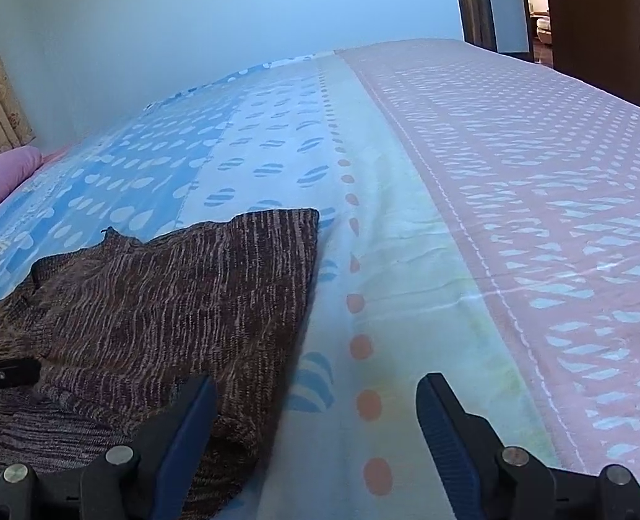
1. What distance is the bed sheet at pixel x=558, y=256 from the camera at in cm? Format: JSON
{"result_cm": 18.4}
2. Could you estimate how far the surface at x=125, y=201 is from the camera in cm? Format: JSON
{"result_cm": 41.5}
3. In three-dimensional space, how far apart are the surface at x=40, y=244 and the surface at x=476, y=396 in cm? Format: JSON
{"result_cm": 52.9}
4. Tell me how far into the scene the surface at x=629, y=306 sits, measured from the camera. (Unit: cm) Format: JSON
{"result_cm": 14.1}
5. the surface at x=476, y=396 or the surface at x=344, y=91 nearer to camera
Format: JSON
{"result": "surface at x=476, y=396"}
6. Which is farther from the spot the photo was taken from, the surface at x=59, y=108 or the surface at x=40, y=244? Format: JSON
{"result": "surface at x=59, y=108"}
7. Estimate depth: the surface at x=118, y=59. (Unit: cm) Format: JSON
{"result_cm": 178.6}
